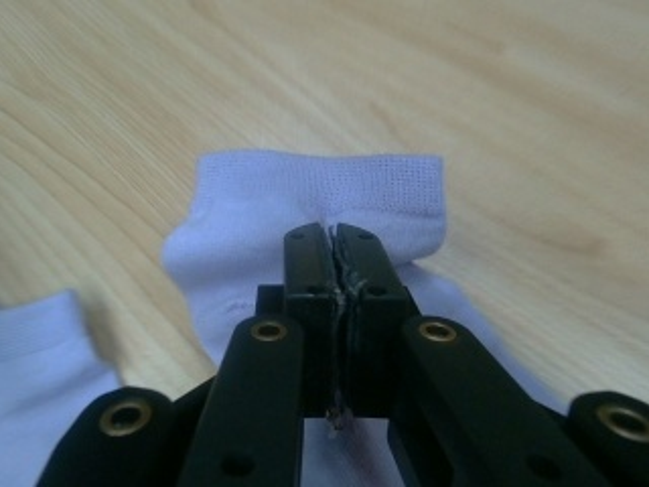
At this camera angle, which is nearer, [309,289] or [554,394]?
[309,289]

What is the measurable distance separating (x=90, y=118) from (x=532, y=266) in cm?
19.0

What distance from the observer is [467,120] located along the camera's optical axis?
7.12 inches

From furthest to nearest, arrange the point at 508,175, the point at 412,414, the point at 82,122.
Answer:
the point at 82,122 → the point at 508,175 → the point at 412,414

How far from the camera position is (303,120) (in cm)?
18.4

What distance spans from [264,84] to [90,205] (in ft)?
0.299

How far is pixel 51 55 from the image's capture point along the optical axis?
0.686ft

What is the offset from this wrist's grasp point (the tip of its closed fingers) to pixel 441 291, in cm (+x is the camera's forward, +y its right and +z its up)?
(2.3, 3.6, -0.6)

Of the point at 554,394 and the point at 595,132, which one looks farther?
the point at 595,132

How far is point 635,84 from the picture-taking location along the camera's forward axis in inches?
7.29

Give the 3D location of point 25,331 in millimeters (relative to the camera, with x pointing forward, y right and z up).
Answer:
(135, -98, -29)

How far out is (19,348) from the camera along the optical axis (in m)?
0.134

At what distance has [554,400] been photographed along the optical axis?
0.136 meters

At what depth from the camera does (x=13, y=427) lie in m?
0.129

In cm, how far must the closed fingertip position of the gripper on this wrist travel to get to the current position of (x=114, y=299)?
8.6

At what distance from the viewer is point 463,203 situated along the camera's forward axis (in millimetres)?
165

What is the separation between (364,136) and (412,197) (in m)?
0.084

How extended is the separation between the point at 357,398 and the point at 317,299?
0.065 ft

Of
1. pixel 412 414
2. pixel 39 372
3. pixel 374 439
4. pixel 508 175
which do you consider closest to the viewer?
pixel 412 414

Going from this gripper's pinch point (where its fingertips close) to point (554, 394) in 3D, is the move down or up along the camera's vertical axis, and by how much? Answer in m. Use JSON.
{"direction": "down", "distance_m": 0.036}

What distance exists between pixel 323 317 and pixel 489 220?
0.353ft

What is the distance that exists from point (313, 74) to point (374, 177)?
4.47 inches

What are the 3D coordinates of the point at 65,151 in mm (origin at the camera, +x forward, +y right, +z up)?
(183, -114, 41)

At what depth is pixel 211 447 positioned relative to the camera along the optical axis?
4.9cm

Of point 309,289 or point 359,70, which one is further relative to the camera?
point 359,70

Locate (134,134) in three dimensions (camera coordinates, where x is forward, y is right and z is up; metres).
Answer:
(0.185, -0.083, 0.048)

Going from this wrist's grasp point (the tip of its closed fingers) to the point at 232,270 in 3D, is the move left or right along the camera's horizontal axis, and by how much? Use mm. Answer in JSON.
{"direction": "left", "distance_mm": 20}
